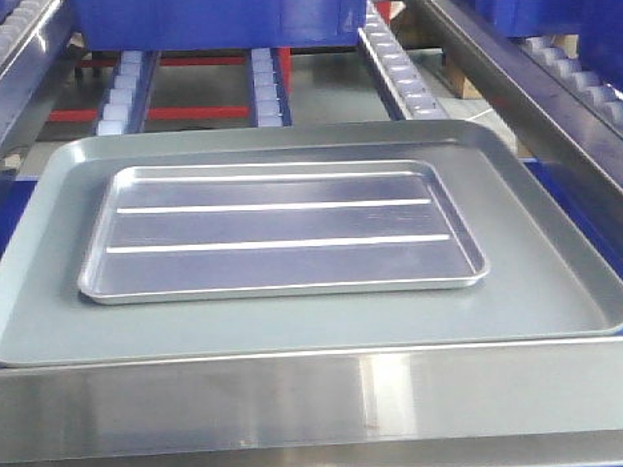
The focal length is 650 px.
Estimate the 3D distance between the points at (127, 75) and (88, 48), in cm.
8.3
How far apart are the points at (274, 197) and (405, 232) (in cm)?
9.7
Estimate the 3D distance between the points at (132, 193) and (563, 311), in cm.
28.8
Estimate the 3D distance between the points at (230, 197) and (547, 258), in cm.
20.9
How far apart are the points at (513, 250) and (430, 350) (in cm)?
12.7
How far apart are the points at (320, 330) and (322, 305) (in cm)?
2.1
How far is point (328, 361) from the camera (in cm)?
31.7
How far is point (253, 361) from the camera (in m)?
0.316
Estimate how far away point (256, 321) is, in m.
0.358
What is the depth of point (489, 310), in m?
0.364
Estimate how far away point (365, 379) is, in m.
0.325
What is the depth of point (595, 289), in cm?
36.9
